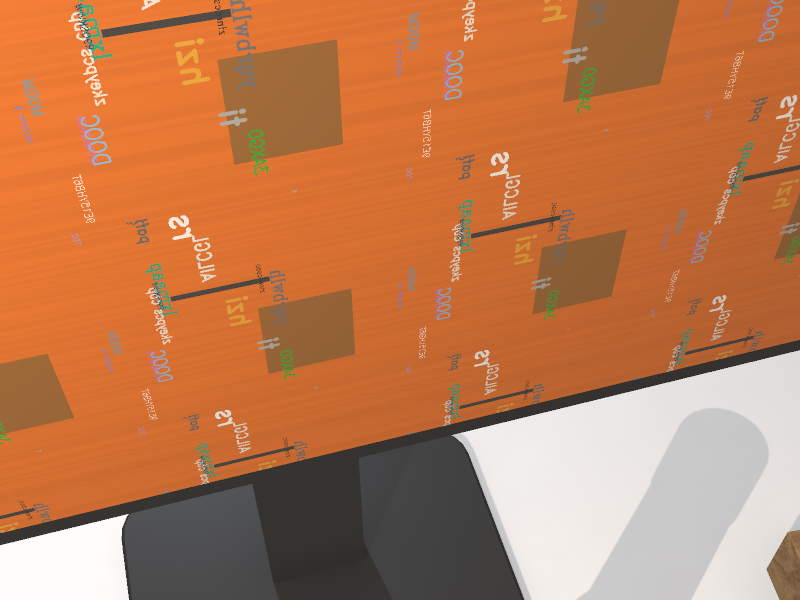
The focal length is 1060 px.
(1) Does point column 613, row 316 lie beyond 970 millimetres of the camera?
Solution: No.
(2) I'm wondering how far point column 130, row 142 is from point column 317, row 507.
Solution: ~280 millimetres.
(3) Estimate how far from the lens point column 188, row 462 is.
Solution: ~483 millimetres.
(4) In this image, which is closer: point column 317, row 507 or point column 130, row 142?
Solution: Point column 130, row 142.
